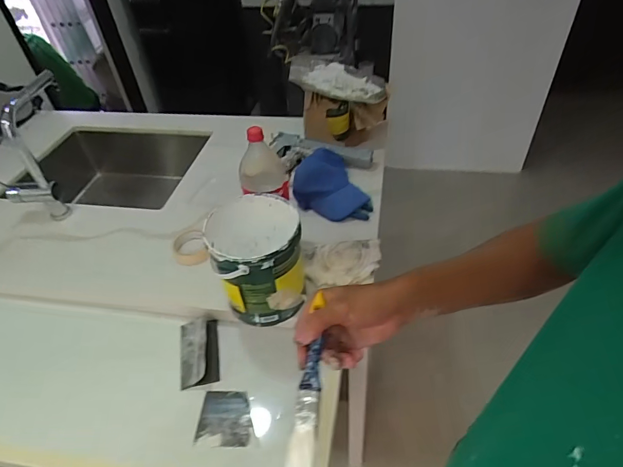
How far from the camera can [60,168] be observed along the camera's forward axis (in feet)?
5.169

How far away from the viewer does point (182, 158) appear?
5.448 feet

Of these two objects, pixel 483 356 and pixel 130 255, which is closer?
pixel 130 255

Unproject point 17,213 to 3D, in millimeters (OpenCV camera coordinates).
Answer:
(-811, -55, 1122)

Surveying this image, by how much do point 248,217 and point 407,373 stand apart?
98.3 centimetres

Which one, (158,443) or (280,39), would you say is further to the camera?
(280,39)

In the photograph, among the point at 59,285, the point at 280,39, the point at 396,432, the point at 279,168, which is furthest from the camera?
the point at 280,39

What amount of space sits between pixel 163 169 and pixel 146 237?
2.548ft

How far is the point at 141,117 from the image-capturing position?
4.714 feet

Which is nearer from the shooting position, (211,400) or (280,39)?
(211,400)

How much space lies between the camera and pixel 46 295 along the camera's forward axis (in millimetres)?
998

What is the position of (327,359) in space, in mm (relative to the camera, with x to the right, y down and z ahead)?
(17, 128, 415)

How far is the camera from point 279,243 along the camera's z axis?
0.873 m

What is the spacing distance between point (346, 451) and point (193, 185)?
3.395 ft

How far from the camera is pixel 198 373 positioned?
0.769m

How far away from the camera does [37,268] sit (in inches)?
40.24

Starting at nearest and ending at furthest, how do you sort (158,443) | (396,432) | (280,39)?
(158,443) → (396,432) → (280,39)

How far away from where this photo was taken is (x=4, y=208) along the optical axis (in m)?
1.124

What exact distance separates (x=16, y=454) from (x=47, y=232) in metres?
0.563

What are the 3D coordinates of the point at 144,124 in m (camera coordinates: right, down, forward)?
(-0.586, -0.382, 1.430)

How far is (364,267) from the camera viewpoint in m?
0.889

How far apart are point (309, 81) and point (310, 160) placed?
10.31 inches

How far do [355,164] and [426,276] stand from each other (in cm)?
75.8
